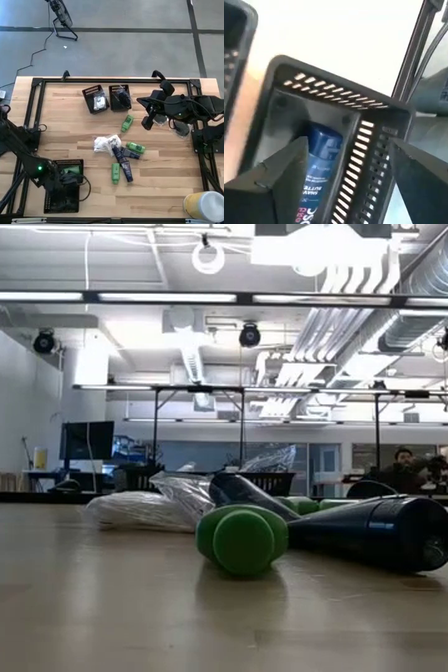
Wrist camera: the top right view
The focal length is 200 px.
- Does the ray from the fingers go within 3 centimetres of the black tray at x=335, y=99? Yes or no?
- yes
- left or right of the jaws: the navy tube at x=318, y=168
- Left, no doubt.
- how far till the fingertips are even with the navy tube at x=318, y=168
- Looks like 1.4 inches.
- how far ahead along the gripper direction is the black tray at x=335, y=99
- Roughly 2.2 inches.
